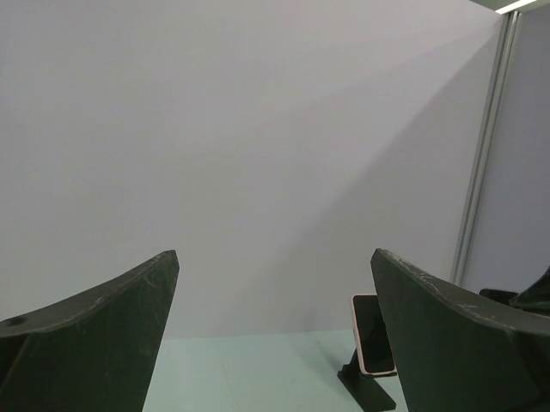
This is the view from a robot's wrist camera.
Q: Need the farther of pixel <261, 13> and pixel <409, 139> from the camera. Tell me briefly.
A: It would be pixel <409, 139>.
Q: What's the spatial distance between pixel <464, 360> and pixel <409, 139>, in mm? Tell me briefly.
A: My estimate is 890 mm.
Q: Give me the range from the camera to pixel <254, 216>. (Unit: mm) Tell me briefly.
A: 770 mm, roughly.
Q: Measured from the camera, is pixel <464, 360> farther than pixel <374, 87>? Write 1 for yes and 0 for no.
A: 0
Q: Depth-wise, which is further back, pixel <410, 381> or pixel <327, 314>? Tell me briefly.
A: pixel <327, 314>
